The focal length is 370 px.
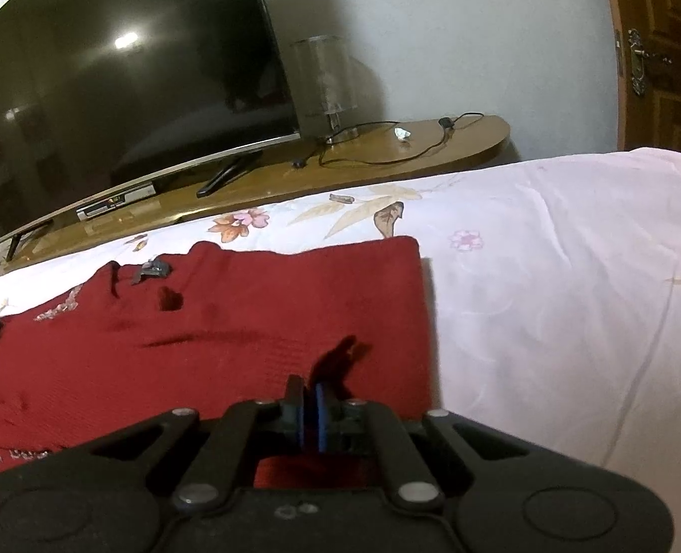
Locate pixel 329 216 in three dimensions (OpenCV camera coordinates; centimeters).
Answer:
(-0.9, -5.4, 33.3)

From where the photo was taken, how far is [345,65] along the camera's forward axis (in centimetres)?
81.0

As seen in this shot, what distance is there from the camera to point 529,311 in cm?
19.2

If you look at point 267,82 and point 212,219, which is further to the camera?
point 267,82

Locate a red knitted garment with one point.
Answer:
(269, 309)

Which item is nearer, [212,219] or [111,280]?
[111,280]

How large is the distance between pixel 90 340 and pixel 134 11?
0.77 metres

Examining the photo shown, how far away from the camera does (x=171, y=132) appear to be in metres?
0.74

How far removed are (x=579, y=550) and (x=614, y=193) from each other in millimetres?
362

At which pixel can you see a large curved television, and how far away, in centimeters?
(119, 88), 66.7 centimeters

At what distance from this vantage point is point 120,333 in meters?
0.21

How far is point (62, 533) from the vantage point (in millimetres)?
34

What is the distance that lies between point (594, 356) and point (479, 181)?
232 millimetres

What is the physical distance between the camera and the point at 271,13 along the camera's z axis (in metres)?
0.80

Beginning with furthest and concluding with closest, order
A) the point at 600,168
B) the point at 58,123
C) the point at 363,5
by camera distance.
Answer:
1. the point at 363,5
2. the point at 58,123
3. the point at 600,168

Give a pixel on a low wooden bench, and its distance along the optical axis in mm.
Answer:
(395, 149), 750 mm

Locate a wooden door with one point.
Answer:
(671, 48)

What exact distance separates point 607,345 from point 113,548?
0.21m

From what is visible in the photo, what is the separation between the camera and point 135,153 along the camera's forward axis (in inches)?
29.93

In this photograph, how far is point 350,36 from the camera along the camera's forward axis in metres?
0.84

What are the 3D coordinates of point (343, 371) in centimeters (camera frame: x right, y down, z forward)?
(0.2, 4.0, 15.5)
